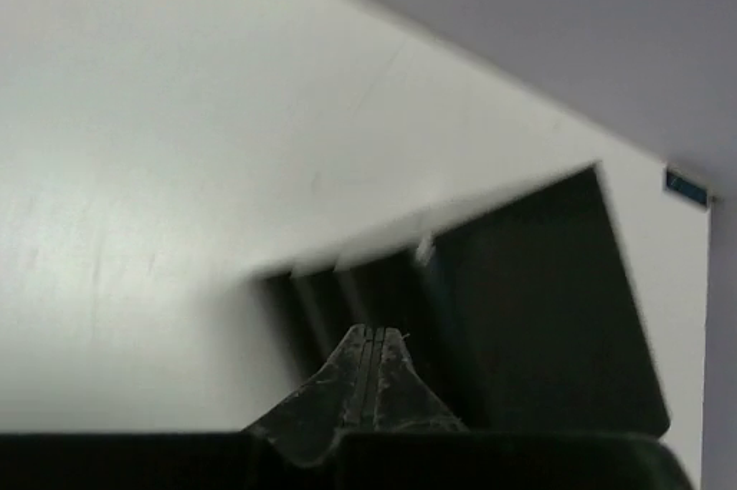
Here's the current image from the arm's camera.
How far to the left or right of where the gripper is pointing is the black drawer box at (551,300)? right: 0.094 m
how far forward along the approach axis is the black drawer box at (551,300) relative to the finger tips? about 0.114 m
